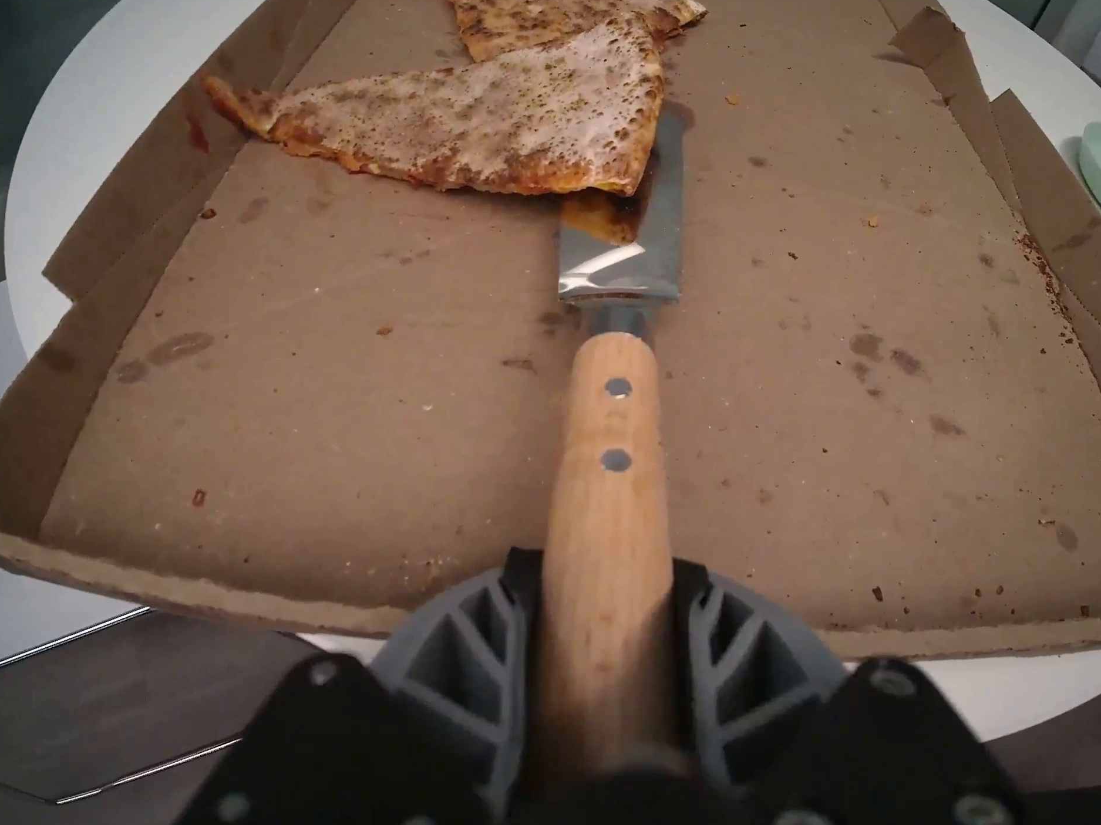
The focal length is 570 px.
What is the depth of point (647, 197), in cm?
22.0
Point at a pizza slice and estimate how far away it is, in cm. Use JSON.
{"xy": [512, 4], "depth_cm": 32.0}
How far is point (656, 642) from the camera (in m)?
0.094
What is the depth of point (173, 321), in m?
0.189
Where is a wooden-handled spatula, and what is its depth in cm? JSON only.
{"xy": [600, 671], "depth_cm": 8.9}
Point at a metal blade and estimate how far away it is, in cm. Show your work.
Location: (600, 267)
Endpoints: (562, 205), (682, 208)
Size in the image = √((682 − 562)² + (208 − 205)²) = 120 px
Real size ≈ 4.6 cm
Distance = focal length × real size ÷ size in the image = 570 × 4.6 ÷ 120 = 21.9 cm
